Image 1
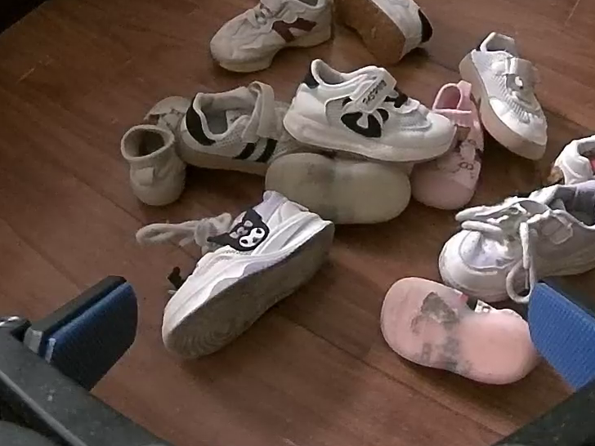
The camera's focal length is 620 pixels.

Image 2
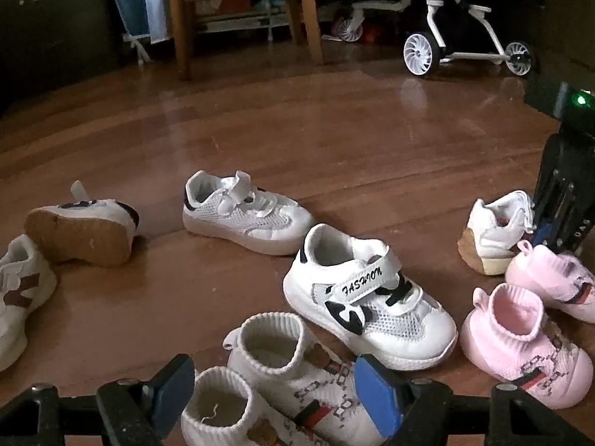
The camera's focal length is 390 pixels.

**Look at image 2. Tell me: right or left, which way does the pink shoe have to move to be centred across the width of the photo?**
left

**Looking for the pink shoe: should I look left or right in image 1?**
right

